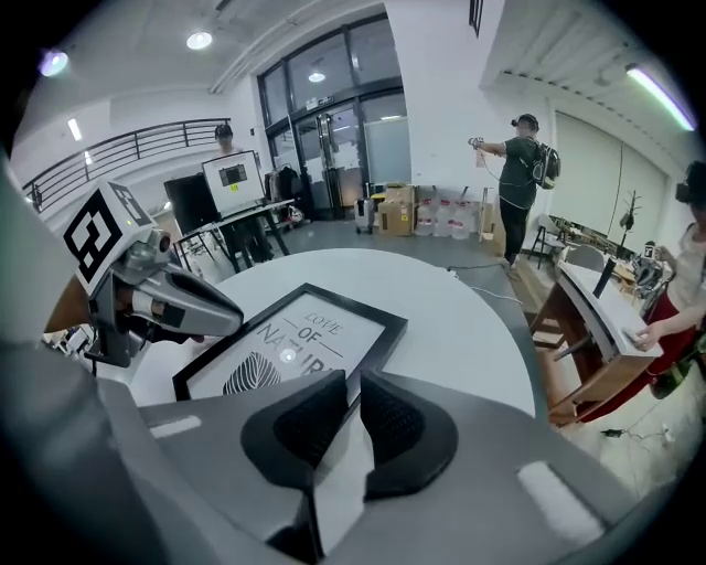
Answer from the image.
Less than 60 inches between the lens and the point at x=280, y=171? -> no
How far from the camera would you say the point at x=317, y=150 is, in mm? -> 3071
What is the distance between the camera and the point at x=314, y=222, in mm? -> 4098
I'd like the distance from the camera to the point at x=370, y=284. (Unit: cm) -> 25.8
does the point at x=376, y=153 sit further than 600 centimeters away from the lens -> no
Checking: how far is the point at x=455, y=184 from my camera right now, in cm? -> 201.6
